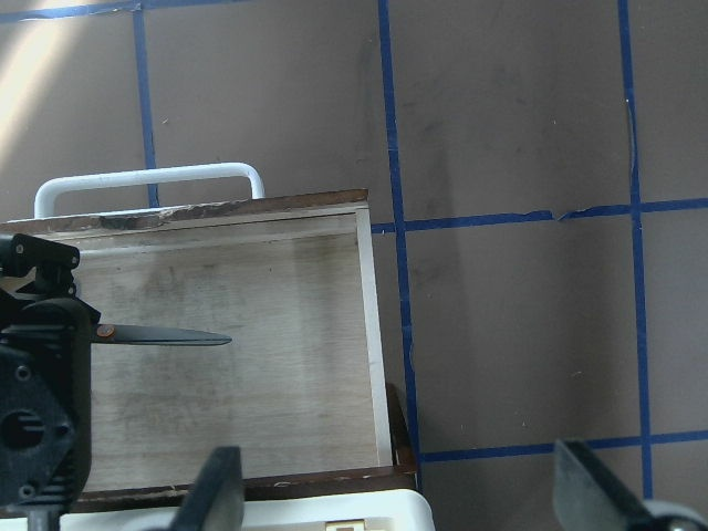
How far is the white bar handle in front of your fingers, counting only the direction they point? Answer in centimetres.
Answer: 21.5 cm.
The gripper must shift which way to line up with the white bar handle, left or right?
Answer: Left.
